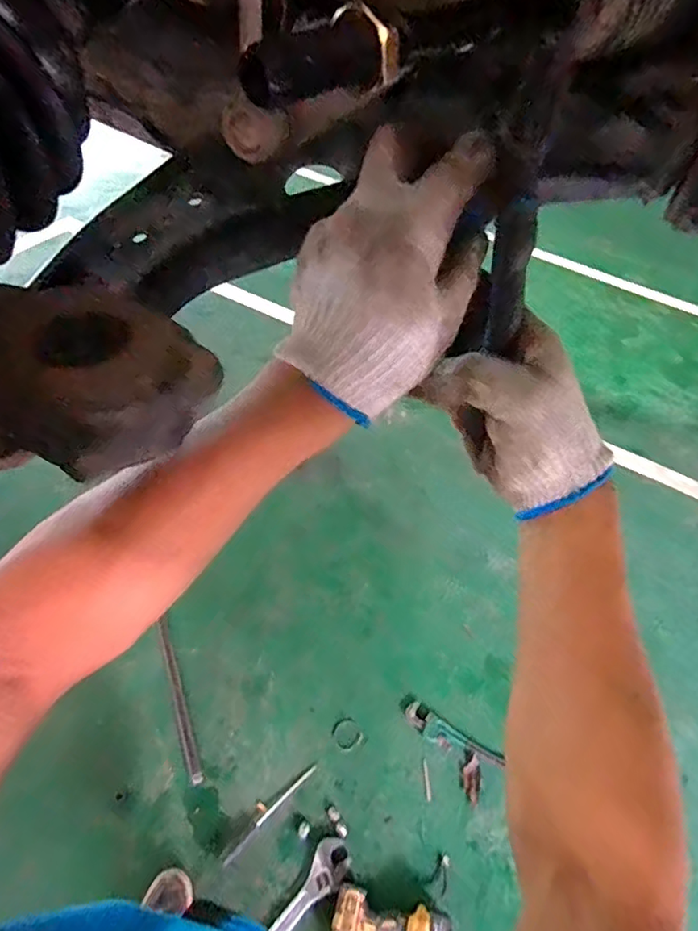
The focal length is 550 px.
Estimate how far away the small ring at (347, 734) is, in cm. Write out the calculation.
Edges: (337, 721), (356, 747)
Real size ≈ 8.6 cm
Size in the image = √((356 − 337)² + (747 − 721)²) = 32 px
Depth = focal length × real size / size in the image = 550 × 8.6 / 32 = 147.8 cm
